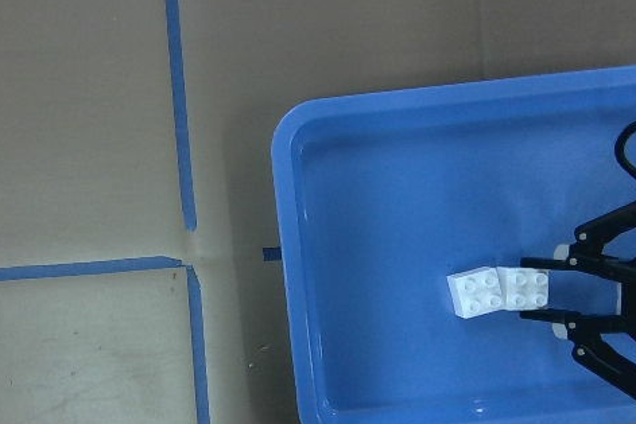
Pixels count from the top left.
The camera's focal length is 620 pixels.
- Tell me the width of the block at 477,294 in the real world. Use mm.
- 37 mm.
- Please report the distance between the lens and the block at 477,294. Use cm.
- 47.4 cm.
